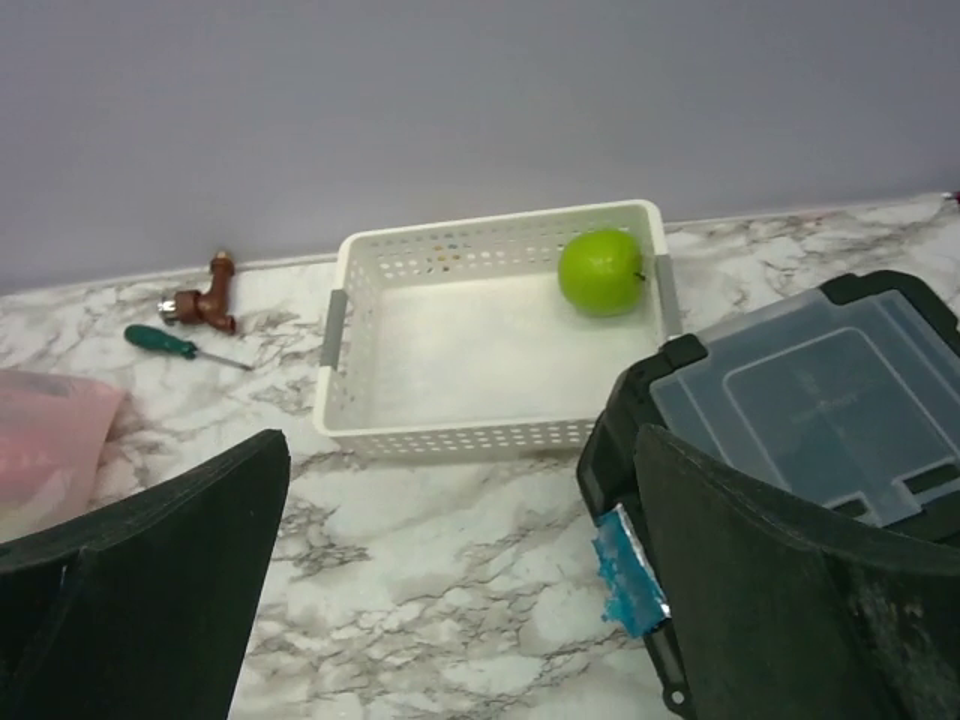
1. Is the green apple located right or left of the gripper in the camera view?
right
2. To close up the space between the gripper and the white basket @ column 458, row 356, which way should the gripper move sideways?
left
